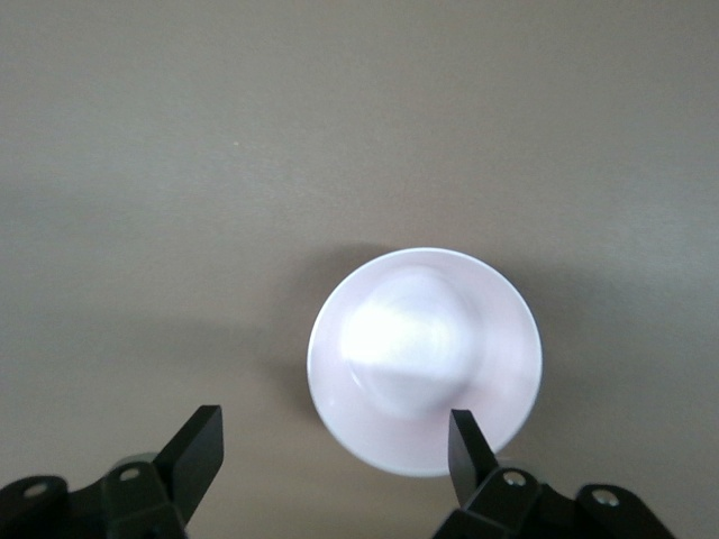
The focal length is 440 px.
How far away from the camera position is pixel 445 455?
0.760ft

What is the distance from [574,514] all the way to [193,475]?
4.08 inches

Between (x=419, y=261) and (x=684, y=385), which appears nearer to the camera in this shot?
(x=419, y=261)

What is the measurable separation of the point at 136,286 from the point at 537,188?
9.62 inches

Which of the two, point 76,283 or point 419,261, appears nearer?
point 419,261

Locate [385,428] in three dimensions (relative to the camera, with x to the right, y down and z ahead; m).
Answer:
(0.013, 0.087, 0.246)

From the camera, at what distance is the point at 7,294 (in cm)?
26.0

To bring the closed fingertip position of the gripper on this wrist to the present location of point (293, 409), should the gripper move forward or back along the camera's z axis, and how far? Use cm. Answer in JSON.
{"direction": "forward", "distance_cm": 10.0}

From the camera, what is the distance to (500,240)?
0.839 feet

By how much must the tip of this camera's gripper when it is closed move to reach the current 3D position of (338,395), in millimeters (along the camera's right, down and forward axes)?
(-3, 4, 73)

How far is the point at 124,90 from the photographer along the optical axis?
0.251 m

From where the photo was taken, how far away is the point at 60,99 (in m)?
0.251

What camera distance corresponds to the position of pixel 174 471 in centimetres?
11.6

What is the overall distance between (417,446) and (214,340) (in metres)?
0.133

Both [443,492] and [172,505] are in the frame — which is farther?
[443,492]

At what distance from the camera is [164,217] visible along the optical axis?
10.09 inches

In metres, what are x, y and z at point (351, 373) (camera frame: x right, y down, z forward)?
(-0.007, 0.058, 0.255)

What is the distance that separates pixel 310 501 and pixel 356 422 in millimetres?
74

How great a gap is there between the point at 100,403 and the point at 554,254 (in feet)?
0.947

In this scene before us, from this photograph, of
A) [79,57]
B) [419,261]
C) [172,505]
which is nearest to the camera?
[172,505]

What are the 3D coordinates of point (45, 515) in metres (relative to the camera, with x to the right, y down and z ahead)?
(-0.070, 0.053, 0.095)

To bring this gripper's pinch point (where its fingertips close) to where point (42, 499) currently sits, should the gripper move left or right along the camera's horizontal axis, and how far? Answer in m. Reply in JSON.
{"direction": "left", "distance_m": 0.061}

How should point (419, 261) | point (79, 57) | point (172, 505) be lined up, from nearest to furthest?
point (172, 505)
point (419, 261)
point (79, 57)

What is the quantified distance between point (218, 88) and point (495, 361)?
0.223m

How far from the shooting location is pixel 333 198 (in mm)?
254

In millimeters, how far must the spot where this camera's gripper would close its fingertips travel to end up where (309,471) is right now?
120

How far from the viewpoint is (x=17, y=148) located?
254mm
